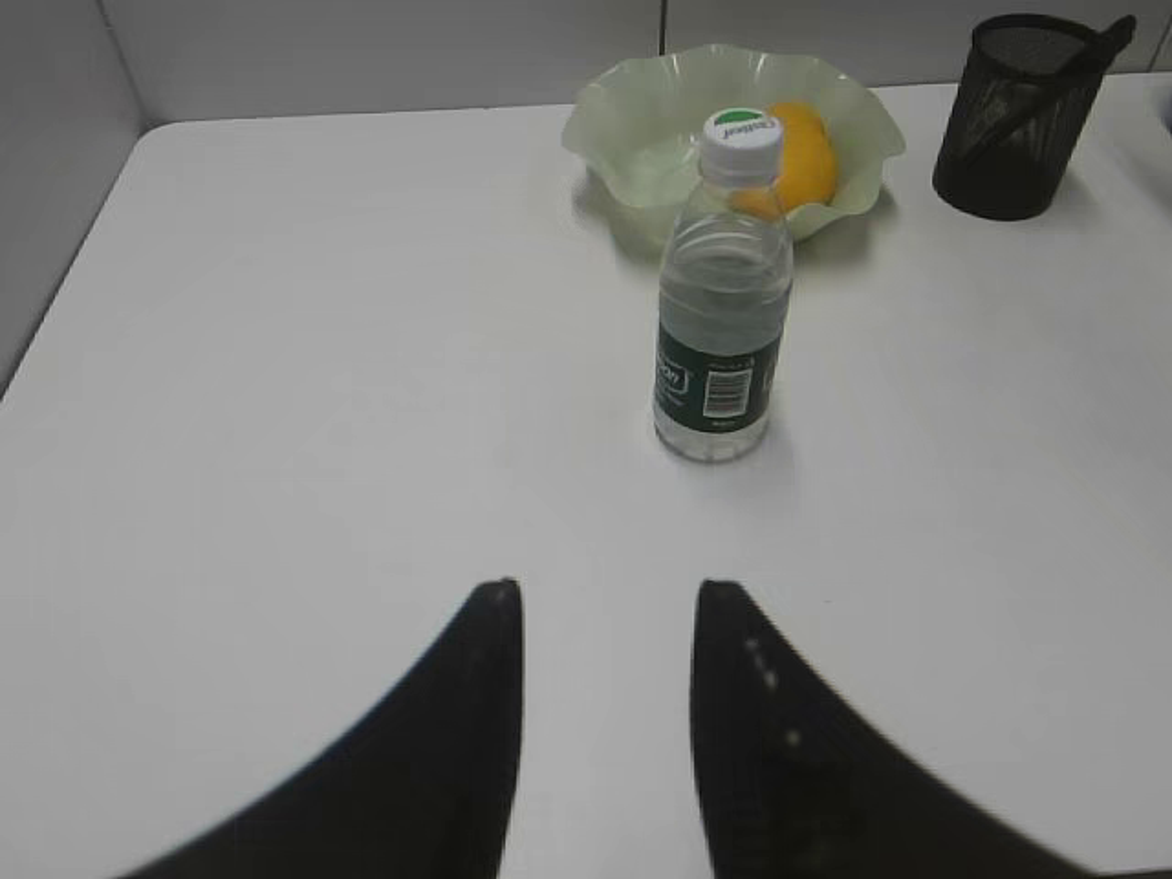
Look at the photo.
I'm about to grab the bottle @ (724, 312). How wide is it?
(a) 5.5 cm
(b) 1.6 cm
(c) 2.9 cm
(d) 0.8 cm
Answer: (a) 5.5 cm
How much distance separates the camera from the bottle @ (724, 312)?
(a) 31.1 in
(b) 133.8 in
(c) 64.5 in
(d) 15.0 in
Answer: (d) 15.0 in
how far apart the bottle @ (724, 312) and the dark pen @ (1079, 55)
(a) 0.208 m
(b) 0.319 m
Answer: (b) 0.319 m
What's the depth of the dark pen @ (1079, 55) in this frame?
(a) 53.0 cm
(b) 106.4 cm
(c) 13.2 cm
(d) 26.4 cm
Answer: (a) 53.0 cm
